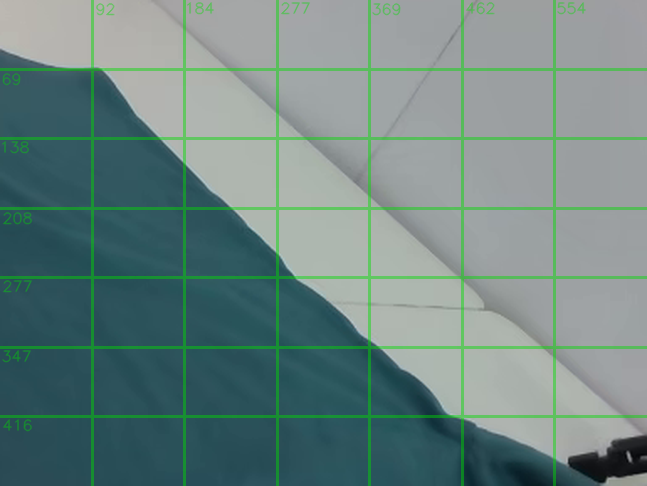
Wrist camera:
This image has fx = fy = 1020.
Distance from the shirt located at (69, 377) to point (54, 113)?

315 mm

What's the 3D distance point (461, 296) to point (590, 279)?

108 mm

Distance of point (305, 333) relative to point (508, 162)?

380 mm

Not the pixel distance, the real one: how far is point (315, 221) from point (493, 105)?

219 mm

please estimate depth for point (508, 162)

938 mm

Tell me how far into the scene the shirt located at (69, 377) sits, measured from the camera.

435 mm

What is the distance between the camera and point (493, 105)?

947 mm

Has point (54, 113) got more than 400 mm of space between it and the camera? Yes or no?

yes

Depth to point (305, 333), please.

627 mm

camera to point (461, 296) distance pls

904 mm

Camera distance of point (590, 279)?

891 mm

